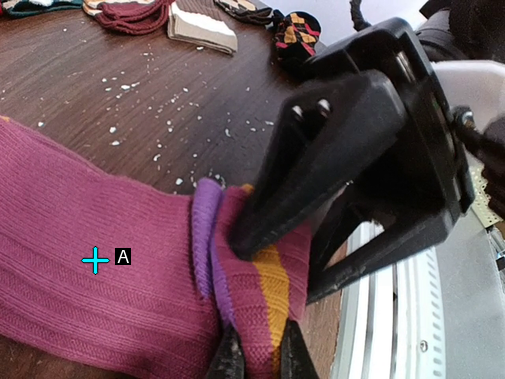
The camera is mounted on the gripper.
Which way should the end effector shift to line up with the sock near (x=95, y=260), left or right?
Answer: left
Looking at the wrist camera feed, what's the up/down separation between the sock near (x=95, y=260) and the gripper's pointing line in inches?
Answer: up 1.3 inches
